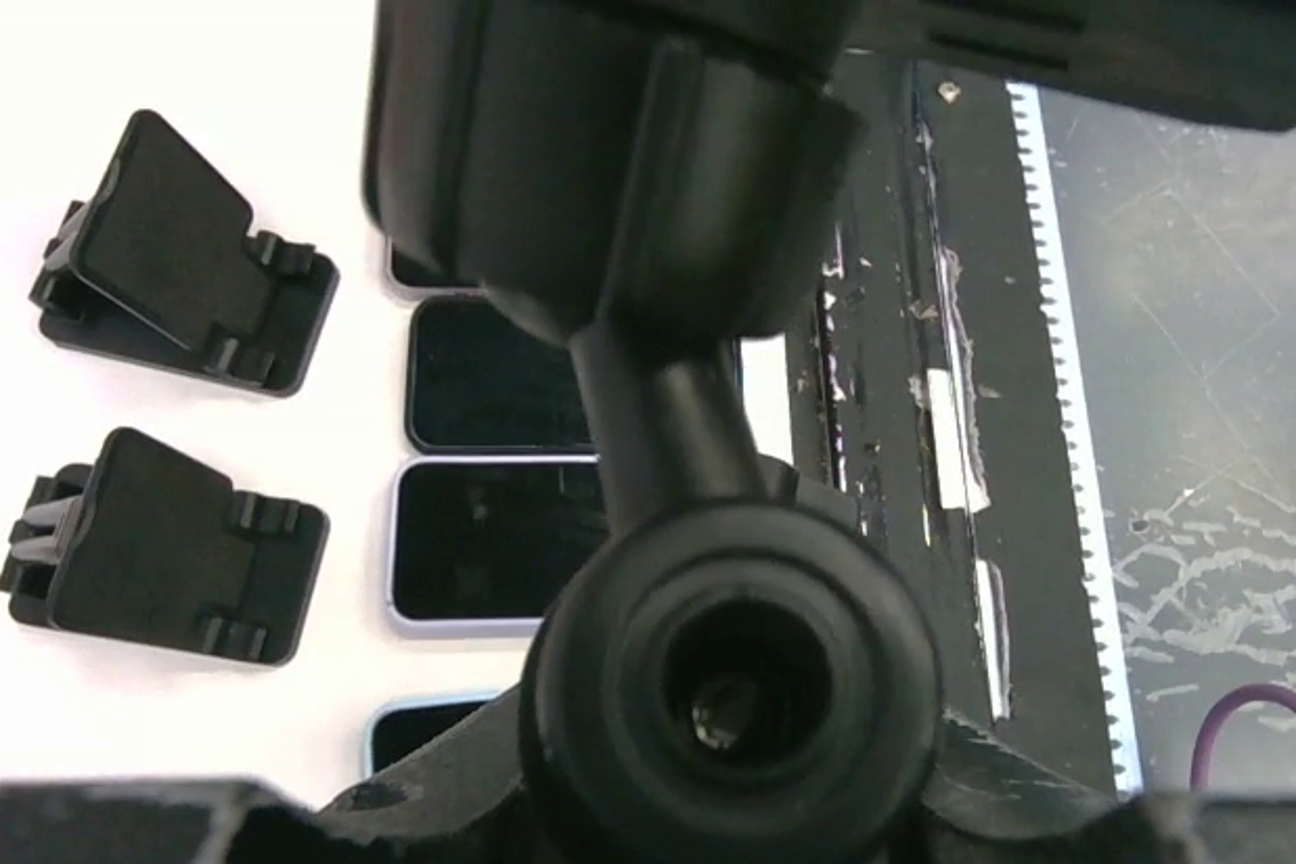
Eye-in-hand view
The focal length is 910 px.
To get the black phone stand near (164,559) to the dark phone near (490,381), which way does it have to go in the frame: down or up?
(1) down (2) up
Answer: (2) up
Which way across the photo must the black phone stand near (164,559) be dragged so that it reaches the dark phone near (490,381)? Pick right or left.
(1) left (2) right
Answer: (2) right
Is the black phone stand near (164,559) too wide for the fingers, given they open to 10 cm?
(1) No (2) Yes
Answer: (1) No
